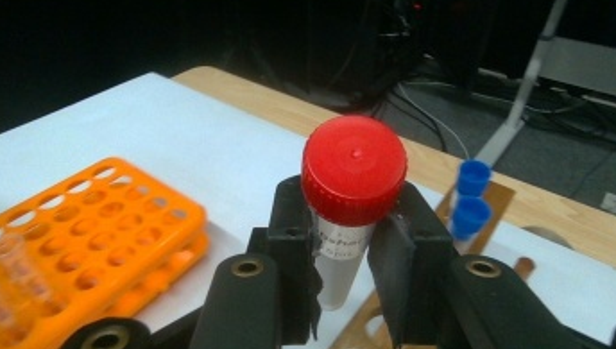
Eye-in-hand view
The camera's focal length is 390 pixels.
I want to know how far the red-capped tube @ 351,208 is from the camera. ~7.5 cm.
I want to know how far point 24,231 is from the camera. ~26.8 cm.
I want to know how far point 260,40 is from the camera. ~158.9 cm.
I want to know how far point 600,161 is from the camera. ~147.7 cm.
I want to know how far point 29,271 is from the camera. ~20.0 cm.
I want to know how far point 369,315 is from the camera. ~18.1 cm.
